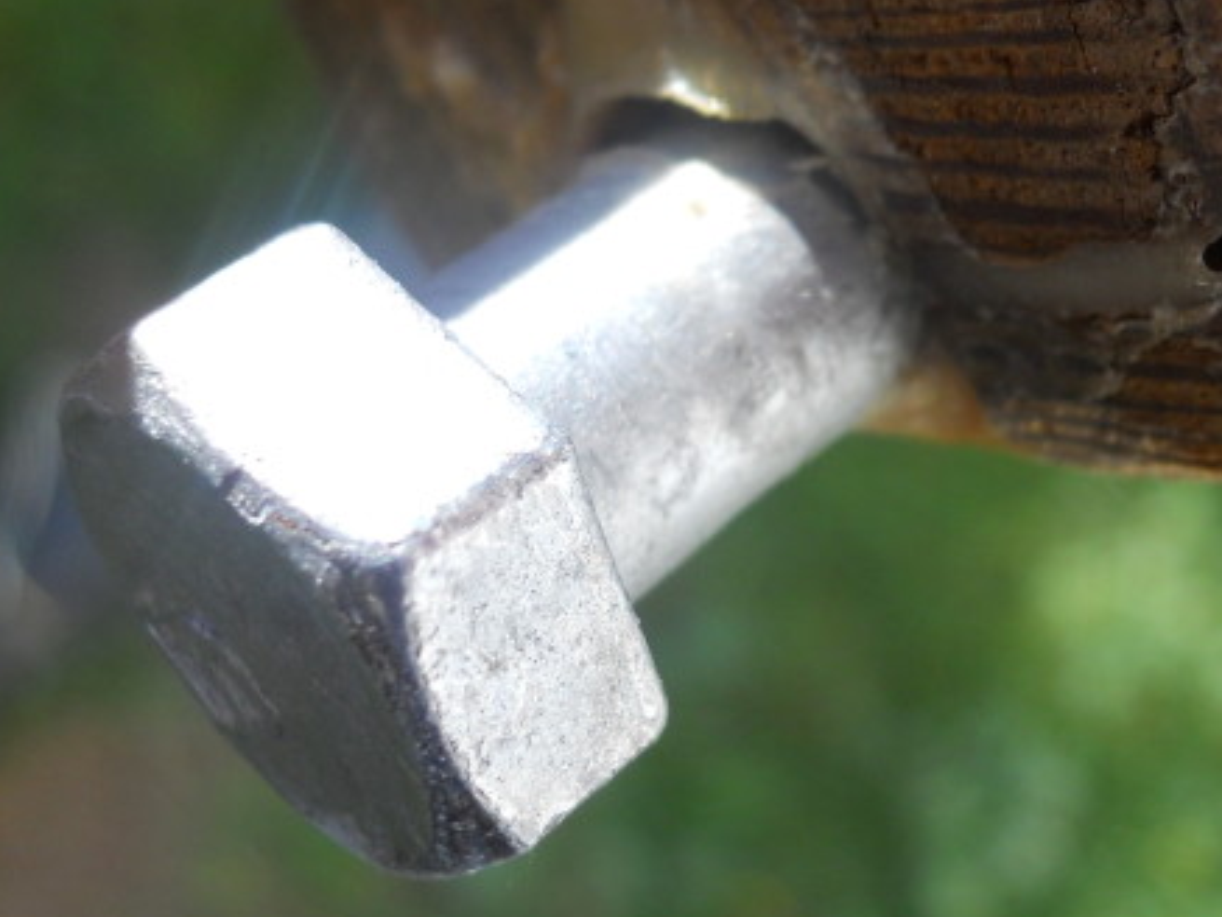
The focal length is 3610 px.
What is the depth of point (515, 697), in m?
0.135
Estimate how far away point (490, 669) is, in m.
0.134
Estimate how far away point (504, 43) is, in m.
0.164
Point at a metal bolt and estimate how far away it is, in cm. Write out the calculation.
Location: (473, 479)
Opposite edges: (183, 675), (859, 216)
Apparent size = sqrt((859 - 183)^2 + (675 - 216)^2) = 817 px
Actual size ≈ 3.1 cm
Depth = focal length * actual size / apparent size = 3610 * 3.1 / 817 = 13.7 cm
